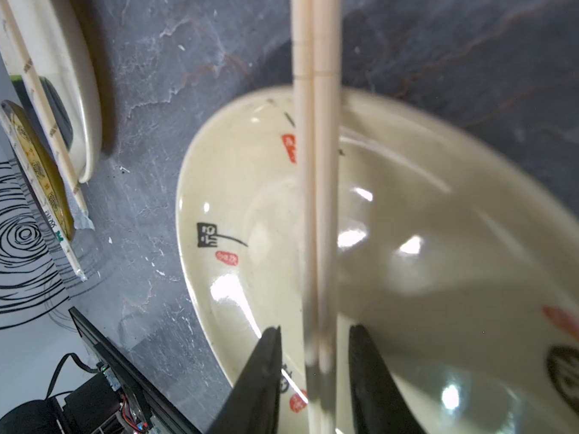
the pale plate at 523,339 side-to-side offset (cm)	right: 4.4
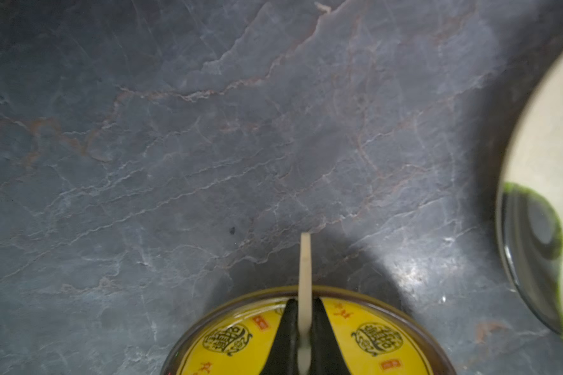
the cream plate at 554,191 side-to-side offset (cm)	right: 11.7
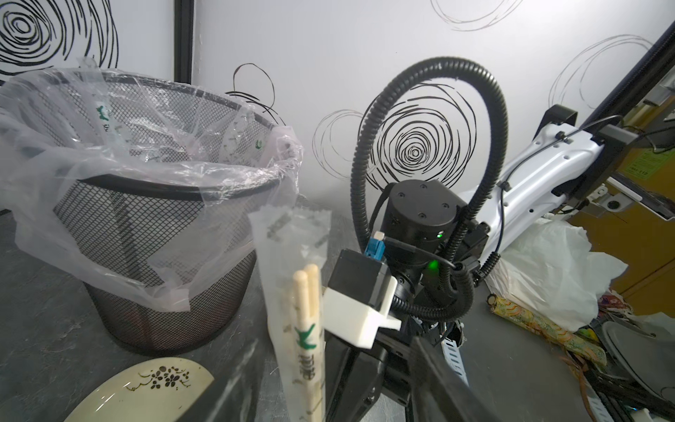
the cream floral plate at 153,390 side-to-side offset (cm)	left: 21.9
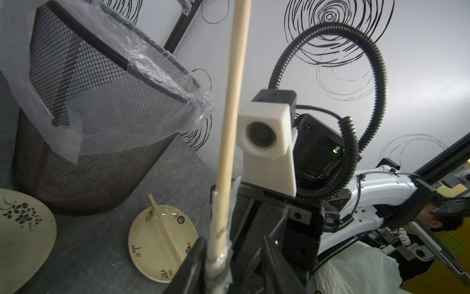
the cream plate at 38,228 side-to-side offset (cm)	left: 28.0
